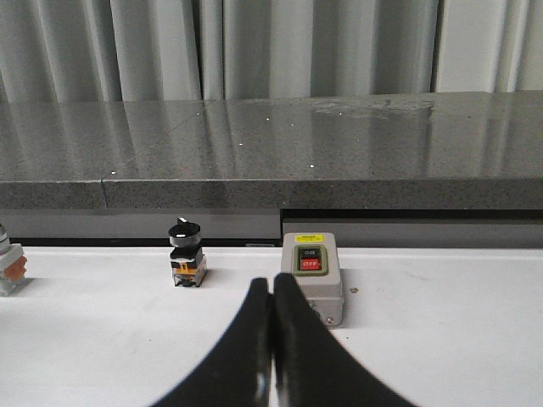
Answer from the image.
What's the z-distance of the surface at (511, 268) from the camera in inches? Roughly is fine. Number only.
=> 19
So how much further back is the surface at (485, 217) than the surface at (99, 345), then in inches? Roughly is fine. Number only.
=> 5
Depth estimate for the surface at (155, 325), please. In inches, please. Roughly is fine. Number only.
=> 16
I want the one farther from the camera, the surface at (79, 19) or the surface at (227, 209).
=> surface at (79, 19)
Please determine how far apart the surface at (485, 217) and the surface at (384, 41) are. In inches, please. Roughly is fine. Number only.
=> 26
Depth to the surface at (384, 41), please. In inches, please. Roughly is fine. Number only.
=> 41
